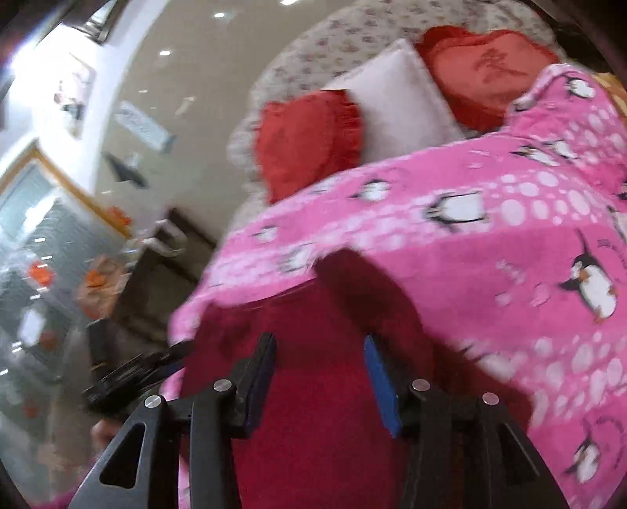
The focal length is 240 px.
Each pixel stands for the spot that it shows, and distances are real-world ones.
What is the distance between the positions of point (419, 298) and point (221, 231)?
71.44 inches

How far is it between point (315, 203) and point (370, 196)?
108 mm

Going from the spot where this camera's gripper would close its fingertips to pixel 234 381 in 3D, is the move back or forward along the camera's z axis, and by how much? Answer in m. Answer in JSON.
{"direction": "back", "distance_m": 0.050}

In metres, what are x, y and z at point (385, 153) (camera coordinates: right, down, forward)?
(0.159, -0.285, 0.485)

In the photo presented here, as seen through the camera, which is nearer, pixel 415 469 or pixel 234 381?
pixel 415 469

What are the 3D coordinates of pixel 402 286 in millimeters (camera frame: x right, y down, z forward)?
(63, 6, 168)

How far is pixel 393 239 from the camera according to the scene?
0.621 ft

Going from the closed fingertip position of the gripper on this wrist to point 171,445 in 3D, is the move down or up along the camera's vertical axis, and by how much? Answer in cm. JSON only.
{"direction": "down", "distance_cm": 1.8}

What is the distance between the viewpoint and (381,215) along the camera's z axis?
0.714ft

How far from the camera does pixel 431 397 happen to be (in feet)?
0.215

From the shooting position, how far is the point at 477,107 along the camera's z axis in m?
0.368

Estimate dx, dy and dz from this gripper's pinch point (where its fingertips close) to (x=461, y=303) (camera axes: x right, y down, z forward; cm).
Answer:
(9.5, -2.0, 0.8)

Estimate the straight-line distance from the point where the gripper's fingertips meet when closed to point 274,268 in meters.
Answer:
0.202

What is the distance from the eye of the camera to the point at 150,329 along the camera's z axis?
1839 mm

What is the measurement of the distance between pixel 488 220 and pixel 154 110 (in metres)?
1.606

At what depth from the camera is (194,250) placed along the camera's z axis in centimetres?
194.7

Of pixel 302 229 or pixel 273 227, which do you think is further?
pixel 273 227

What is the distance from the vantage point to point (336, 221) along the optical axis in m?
0.267

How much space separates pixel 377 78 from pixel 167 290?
248.1 centimetres

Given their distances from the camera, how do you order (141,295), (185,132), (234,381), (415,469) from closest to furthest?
(415,469) < (234,381) < (185,132) < (141,295)

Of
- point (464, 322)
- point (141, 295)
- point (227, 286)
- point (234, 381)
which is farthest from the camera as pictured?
point (141, 295)

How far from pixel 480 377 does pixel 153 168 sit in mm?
1865

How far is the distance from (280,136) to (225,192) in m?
0.975

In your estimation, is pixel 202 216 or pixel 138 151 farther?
pixel 202 216

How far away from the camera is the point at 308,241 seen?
29.7cm

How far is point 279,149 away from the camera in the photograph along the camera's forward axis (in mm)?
595

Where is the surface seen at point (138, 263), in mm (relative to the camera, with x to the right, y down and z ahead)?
(-1188, -100, 1305)
